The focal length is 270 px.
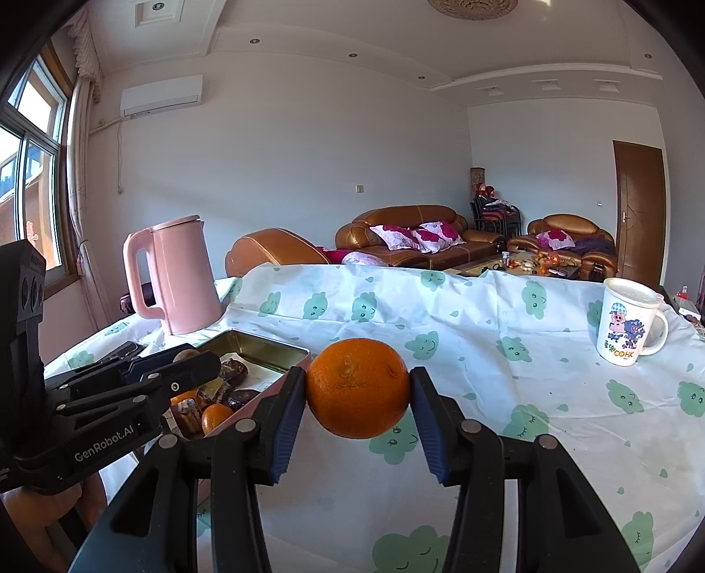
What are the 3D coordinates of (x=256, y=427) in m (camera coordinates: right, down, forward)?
(-0.032, 0.039, 0.076)

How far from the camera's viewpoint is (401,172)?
3.230 m

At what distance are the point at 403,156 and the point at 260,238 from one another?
260.5 cm

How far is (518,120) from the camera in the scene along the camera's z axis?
303.5 centimetres

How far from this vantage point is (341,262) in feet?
5.218

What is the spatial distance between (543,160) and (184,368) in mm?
4702

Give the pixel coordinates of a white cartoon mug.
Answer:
(628, 324)

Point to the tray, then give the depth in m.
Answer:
(260, 348), 0.326 m

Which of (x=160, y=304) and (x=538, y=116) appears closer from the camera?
(x=160, y=304)

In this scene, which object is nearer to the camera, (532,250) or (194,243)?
(194,243)

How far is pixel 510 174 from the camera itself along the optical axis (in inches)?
140.23

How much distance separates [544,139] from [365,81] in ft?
9.220

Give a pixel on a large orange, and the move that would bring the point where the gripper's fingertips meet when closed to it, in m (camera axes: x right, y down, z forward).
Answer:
[358,393], offset (0.000, -0.002, -0.029)

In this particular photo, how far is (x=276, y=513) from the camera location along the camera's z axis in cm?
14.3

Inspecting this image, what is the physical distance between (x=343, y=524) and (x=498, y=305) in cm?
36.3

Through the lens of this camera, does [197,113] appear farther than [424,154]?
No

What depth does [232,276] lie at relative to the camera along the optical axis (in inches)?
70.84

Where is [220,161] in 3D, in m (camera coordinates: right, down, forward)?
(-1.236, -1.303, 2.006)

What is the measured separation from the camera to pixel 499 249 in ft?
10.457

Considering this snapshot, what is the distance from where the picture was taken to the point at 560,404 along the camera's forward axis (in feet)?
0.660
